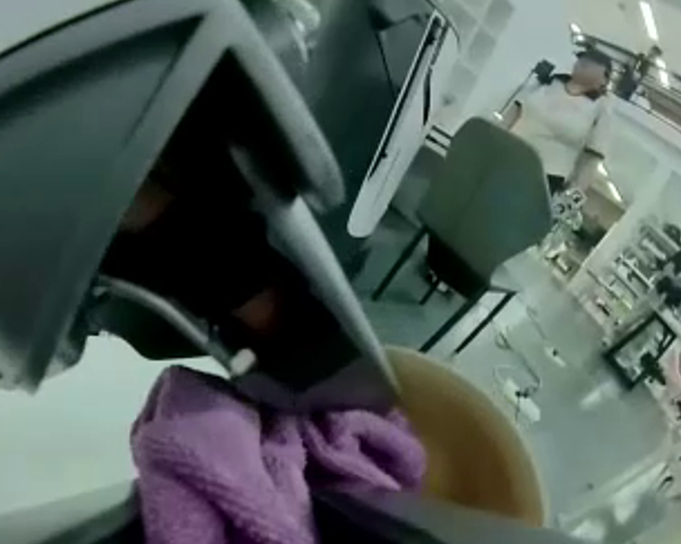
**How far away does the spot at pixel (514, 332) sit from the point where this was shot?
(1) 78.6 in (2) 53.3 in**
1

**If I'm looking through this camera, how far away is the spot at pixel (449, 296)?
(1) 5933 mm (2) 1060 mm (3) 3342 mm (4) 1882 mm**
4

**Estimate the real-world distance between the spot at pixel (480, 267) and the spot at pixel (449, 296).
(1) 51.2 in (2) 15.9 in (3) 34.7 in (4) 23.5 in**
3

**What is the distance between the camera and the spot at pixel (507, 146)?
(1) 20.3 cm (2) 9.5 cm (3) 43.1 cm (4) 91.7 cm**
4

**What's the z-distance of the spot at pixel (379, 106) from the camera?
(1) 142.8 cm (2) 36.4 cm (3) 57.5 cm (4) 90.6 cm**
4

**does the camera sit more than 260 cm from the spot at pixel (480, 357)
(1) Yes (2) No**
2

